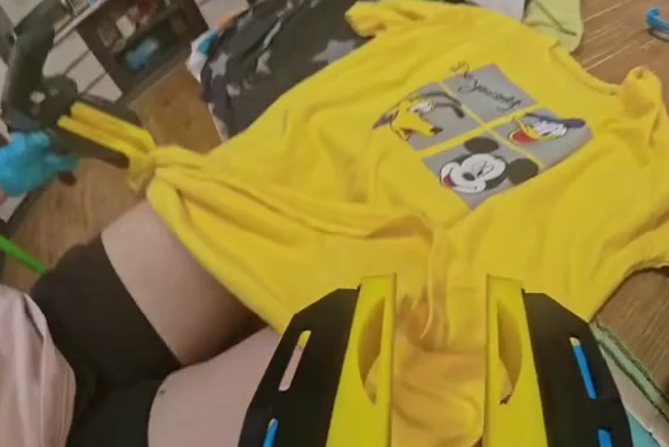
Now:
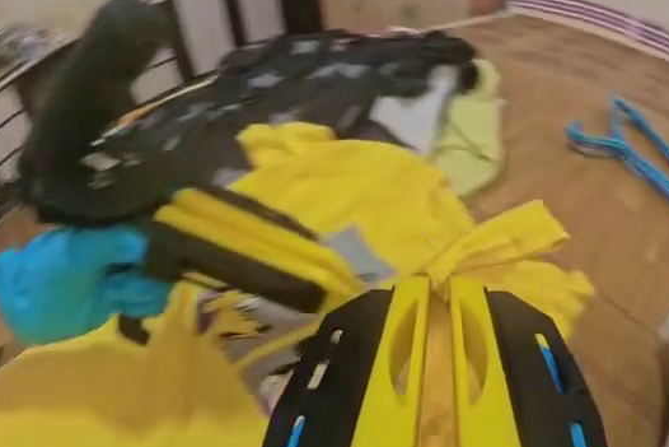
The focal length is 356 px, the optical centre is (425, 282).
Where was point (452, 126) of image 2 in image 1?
[536, 6]
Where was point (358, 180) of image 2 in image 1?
[458, 41]
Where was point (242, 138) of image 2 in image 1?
[349, 14]
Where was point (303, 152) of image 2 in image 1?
[407, 20]
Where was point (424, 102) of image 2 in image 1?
out of view
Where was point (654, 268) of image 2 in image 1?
out of view
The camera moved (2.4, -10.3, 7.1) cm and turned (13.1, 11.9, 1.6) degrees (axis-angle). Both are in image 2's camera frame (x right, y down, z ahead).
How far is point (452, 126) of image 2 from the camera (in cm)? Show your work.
Same point in image 1: (536, 6)
Lens distortion: too large to triangulate
Depth by eye ≈ 53.3 cm
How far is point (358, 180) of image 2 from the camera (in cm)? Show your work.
Same point in image 1: (458, 41)
Lens distortion: too large to triangulate
Depth by eye ≈ 42.0 cm
